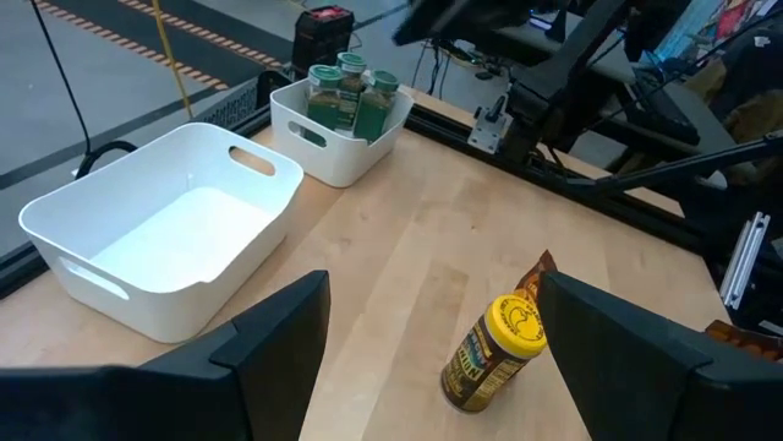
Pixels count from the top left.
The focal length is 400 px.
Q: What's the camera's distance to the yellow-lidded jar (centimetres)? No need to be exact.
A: 28 cm
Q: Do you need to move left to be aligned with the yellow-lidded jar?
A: No
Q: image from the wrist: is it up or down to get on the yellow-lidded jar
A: Down
